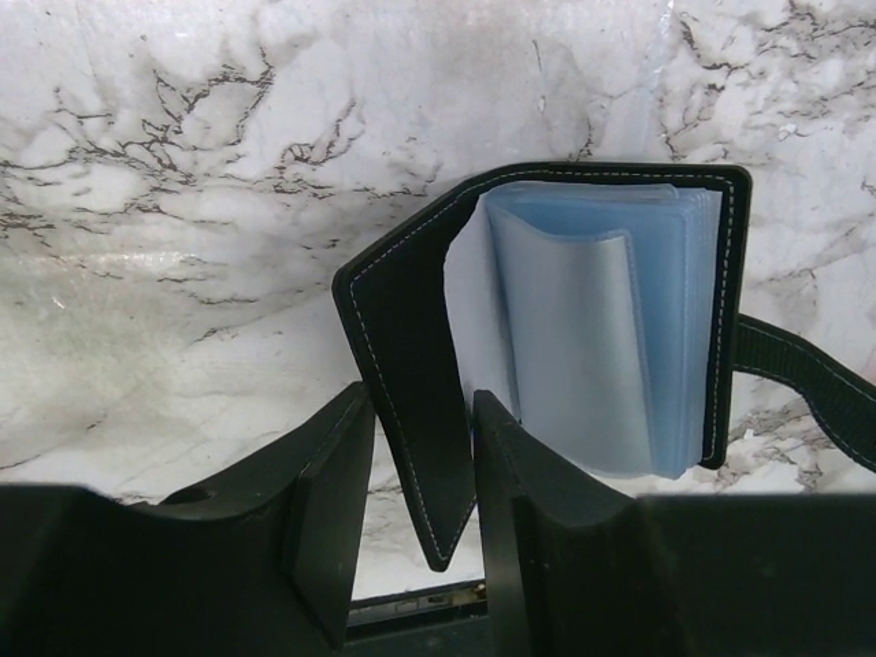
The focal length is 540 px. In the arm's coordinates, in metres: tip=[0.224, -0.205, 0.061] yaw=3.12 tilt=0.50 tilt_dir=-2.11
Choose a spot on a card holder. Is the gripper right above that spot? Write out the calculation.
Card holder: pixel (400, 307)
Spot straight below the gripper: (418, 402)
Error right in the image ≈ -0.004 m
Error up in the image ≈ 0.029 m
Image right, in the arm's axes = (cos(yaw), sin(yaw)) = (cos(3.12), sin(3.12)) = (-1.000, 0.022)
Image up, in the arm's axes = (-sin(yaw), cos(yaw)) = (-0.022, -1.000)
Move = error right × image right + error up × image up = -0.004 × (-1.000, 0.022) + 0.029 × (-0.022, -1.000) = (0.003, -0.029) m
Goal = tip + move = (0.224, -0.205) + (0.003, -0.029) = (0.227, -0.234) m
Length of the move = √(0.003² + (-0.029)²) = 0.029 m
Lined up (within 0.02 m)? 0.029 ≥ 0.02, so no
